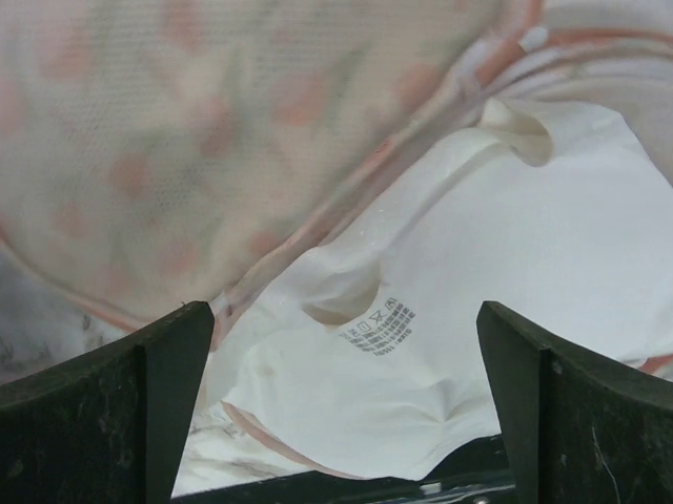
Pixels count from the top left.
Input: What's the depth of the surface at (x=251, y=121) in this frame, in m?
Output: The surface at (x=251, y=121) sits about 0.214 m away.
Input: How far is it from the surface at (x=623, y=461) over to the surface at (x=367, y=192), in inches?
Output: I get 6.9 in.
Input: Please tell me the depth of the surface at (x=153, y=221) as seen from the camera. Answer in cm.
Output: Estimated at 25.4 cm.
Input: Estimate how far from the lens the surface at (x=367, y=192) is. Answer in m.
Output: Its depth is about 0.226 m.
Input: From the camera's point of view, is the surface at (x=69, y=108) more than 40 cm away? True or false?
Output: False.
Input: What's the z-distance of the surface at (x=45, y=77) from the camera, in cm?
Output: 21.6 cm, roughly.
